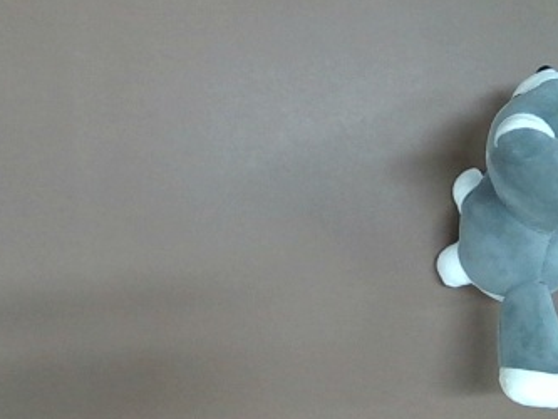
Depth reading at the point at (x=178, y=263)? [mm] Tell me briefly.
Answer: 614 mm.
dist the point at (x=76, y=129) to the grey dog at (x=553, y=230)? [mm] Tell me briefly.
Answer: Best guess: 424 mm.
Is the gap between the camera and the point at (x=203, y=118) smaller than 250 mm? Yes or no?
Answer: no
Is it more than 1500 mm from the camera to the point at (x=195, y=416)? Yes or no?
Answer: no
